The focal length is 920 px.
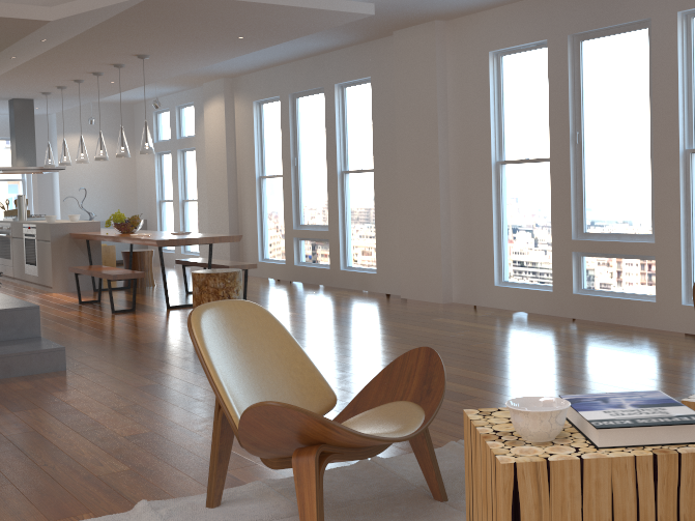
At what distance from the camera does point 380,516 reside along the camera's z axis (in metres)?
3.14

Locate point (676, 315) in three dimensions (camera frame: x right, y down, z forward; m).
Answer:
(2.42, 0.41, 6.66)

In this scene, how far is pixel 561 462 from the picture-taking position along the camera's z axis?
1962 millimetres

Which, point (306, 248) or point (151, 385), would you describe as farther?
point (306, 248)

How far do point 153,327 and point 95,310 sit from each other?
1.64 meters

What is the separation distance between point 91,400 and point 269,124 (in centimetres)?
738

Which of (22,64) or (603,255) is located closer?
(603,255)

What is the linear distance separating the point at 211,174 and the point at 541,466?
454 inches

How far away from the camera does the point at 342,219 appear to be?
1058 centimetres

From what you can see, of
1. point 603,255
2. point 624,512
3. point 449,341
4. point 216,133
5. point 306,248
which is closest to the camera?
point 624,512

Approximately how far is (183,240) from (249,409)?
6.42 meters

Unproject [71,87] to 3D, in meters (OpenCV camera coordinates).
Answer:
(-3.49, -2.20, 11.81)

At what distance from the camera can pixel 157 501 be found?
11.0ft

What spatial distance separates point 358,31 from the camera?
9.16m

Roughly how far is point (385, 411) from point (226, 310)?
0.66m

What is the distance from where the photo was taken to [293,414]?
2565 millimetres

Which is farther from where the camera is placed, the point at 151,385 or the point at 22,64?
the point at 22,64

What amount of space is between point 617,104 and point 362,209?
3.81 m

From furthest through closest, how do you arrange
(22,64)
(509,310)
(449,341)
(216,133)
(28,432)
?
(216,133), (22,64), (509,310), (449,341), (28,432)

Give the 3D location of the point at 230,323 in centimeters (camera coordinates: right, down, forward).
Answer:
(-40, 22, 322)

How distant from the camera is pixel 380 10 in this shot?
26.6 ft

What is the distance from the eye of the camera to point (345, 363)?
5.97m

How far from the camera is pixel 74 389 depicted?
546 centimetres
